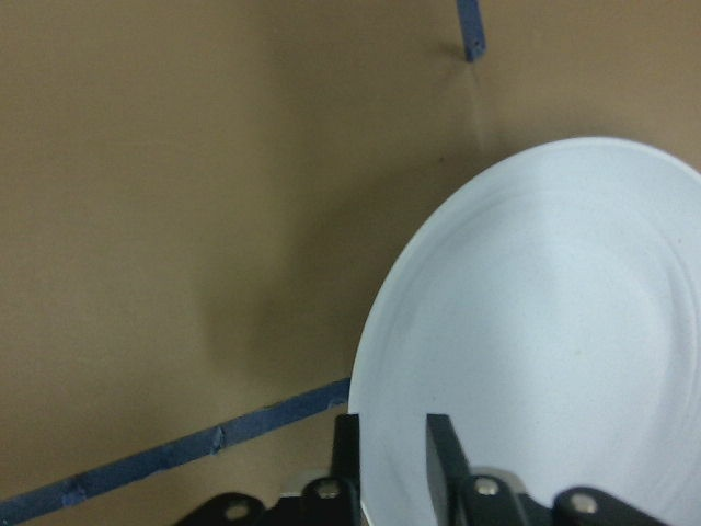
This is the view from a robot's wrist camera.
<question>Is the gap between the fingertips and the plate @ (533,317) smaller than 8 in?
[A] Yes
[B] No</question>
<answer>A</answer>
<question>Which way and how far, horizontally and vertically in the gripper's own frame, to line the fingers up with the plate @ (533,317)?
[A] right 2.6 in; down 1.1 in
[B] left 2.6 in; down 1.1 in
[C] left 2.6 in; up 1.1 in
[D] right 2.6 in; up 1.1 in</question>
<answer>D</answer>
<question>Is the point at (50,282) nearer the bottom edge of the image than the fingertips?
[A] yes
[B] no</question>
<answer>B</answer>
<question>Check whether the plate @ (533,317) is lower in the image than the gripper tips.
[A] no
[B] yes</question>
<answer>A</answer>
